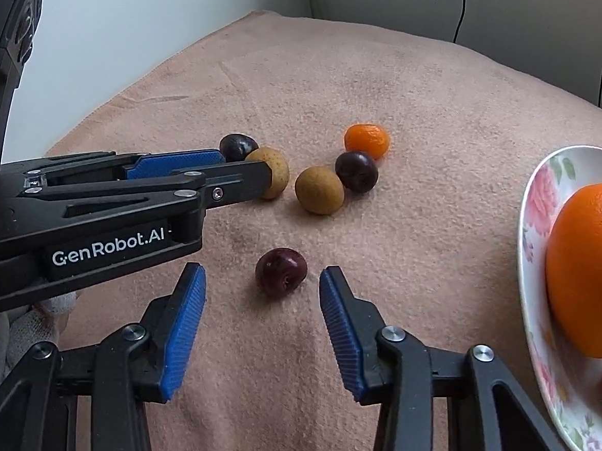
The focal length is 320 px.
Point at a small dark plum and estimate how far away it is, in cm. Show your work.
Position in the image: (281, 270)
Edge pixels: (261, 290), (298, 252)
Apparent span = √((298 - 261)² + (290 - 252)²) = 53 px
True span ≈ 2.4 cm
Depth = focal length · true span / apparent span = 320 · 2.4 / 53 = 14.5 cm
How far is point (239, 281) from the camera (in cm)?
15.5
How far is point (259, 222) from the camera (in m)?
0.176
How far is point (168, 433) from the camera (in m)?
0.108
